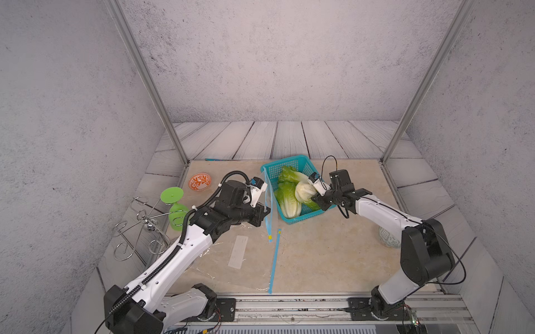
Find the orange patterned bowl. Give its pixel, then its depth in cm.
(198, 181), 110.0 cm
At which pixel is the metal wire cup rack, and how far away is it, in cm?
(147, 218), 64.7 cm
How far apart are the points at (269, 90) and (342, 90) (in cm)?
33.1
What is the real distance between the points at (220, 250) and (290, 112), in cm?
72.3
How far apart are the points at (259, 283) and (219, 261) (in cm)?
18.7
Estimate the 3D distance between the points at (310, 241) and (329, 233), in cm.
9.6
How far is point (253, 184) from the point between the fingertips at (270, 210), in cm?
13.6
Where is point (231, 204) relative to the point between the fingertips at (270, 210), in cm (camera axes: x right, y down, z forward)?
-10.2, -4.4, -16.8
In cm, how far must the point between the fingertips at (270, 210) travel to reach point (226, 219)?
22.7
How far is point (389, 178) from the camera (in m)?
1.203
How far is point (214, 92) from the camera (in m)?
0.969
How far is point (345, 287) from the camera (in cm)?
80.1
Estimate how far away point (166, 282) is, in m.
0.428
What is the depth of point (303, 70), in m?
0.892
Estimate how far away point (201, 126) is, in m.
1.104
